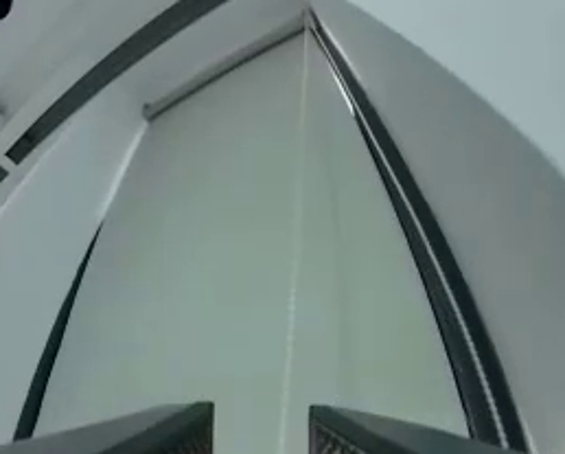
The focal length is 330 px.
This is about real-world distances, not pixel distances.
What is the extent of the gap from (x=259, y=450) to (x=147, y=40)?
1.43 metres

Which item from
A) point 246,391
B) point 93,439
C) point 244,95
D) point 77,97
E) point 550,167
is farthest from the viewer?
point 77,97

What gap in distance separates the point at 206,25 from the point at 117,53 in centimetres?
43.4

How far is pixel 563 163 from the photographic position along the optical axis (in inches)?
3.27

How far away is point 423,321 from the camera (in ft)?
1.02

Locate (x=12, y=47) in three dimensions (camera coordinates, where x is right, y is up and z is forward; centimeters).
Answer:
(-128.5, 89.8, 122.2)

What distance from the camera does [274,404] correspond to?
32.2cm

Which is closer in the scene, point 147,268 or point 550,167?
point 550,167

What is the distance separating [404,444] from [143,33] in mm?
1503

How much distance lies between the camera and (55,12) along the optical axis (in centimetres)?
115.6

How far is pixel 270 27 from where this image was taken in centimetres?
106.9

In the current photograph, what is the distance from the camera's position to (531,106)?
105 millimetres

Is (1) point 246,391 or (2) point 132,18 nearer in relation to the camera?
(1) point 246,391

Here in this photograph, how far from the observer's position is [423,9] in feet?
0.67

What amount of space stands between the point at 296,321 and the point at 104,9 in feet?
5.04

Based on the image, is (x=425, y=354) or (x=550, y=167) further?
(x=425, y=354)

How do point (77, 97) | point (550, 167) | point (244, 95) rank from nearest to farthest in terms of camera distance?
point (550, 167)
point (244, 95)
point (77, 97)

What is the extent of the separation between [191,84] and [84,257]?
2.431 feet

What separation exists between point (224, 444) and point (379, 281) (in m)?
0.25

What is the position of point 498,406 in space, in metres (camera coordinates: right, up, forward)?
(0.172, -0.138, 0.214)

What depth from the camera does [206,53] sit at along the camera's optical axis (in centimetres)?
112.8

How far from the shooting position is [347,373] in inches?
12.26

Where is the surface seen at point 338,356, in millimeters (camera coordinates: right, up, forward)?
(59, -134, 328)
